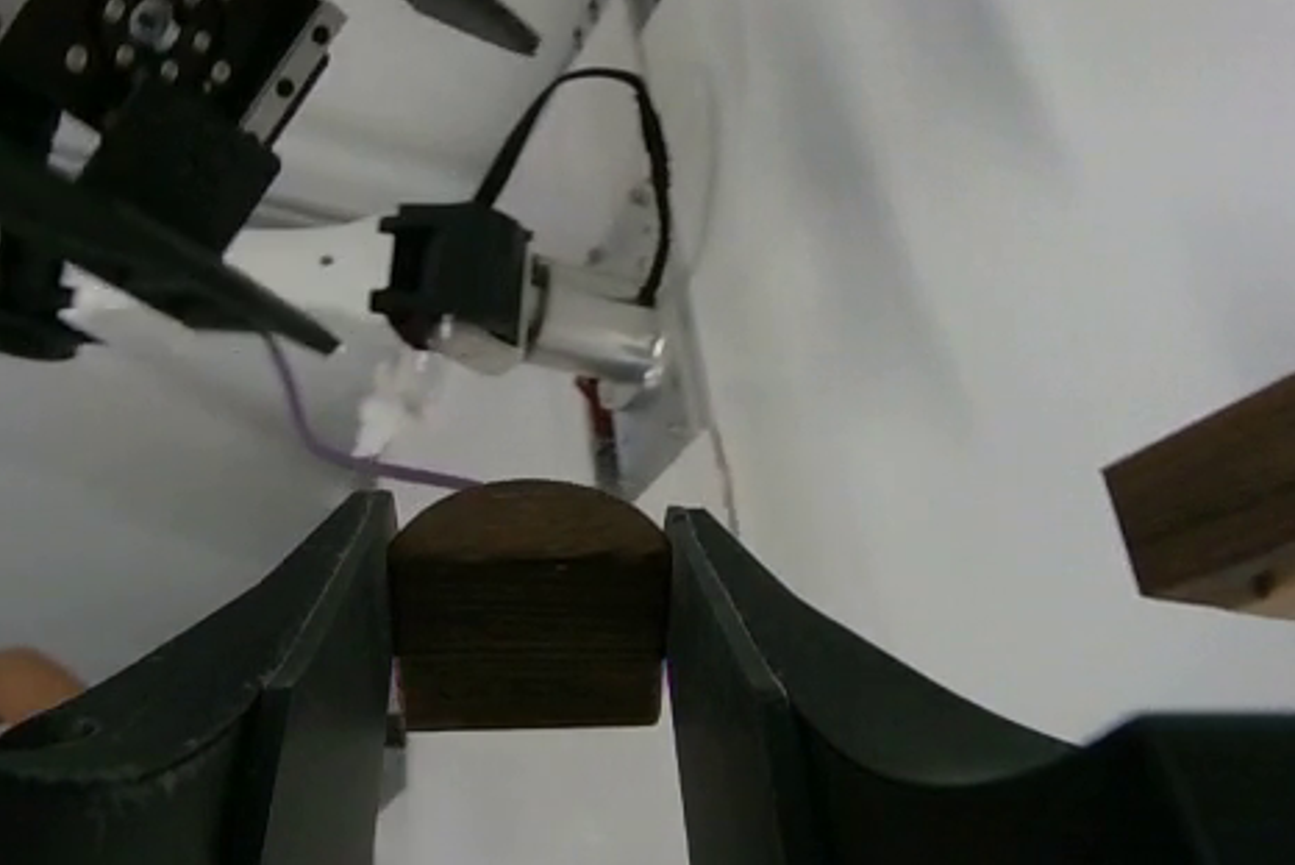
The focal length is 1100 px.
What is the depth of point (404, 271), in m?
0.595
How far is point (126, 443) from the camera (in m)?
1.348
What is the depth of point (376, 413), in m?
1.139
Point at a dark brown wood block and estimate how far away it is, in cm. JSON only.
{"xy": [1279, 507], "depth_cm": 20.1}
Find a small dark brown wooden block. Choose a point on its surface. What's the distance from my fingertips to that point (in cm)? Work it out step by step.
Where the fingertips would meet: pixel (527, 526), depth ≈ 14.9 cm
Small dark brown wooden block: pixel (532, 588), depth ≈ 13.4 cm
Forward = object depth - fingertip depth = 13.4 - 14.9 = -1.5 cm
Right of the fingertips ≈ 0.1 cm
Down from the fingertips ≈ 0.6 cm
Total distance = sqrt(forward^2 + right^2 + down^2) = sqrt((-1.5)^2 + 0.1^2 + 0.6^2) = 1.6 cm
